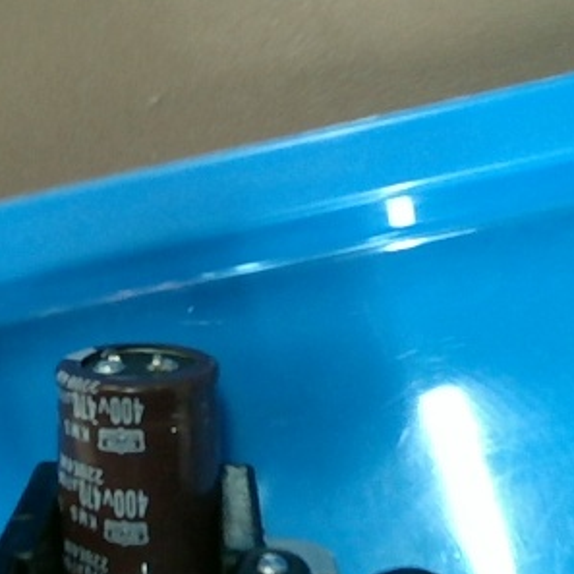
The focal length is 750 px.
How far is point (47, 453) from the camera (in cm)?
16.9
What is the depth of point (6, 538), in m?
0.129
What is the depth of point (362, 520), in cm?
16.2
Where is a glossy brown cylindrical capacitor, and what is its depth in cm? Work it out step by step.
Position in the image: (138, 410)
Endpoints: (61, 526), (218, 523)
Span in the image = √((218 − 61)² + (526 − 523)²) = 157 px
Actual span ≈ 2.8 cm
Depth = focal length × actual span / span in the image = 750 × 2.8 / 157 = 13.4 cm
